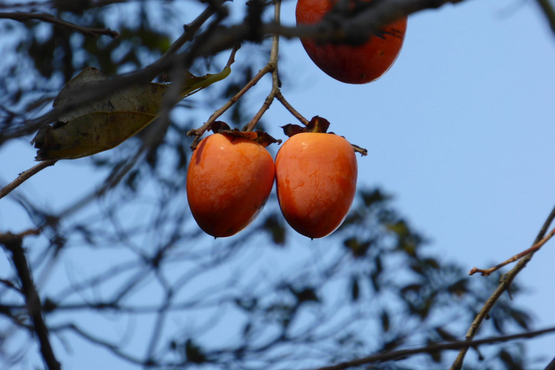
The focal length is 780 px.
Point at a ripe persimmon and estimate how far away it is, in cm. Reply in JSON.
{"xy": [315, 182], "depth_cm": 51.0}
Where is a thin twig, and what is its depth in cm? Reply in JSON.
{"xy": [227, 106], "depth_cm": 50.3}
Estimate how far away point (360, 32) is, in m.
0.292
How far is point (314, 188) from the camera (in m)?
0.509
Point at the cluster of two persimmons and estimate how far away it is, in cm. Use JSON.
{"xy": [253, 175], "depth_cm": 50.7}
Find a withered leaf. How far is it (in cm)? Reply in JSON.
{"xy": [108, 114], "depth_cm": 51.2}
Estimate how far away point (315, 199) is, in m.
0.508
